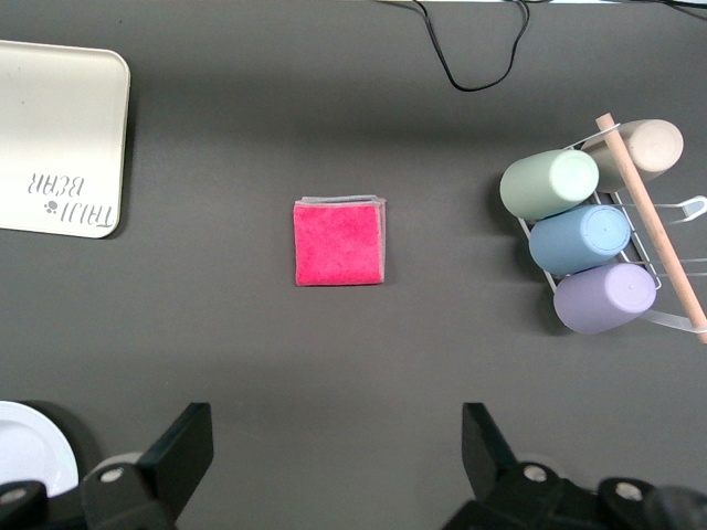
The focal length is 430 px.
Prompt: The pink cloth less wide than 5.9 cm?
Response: No

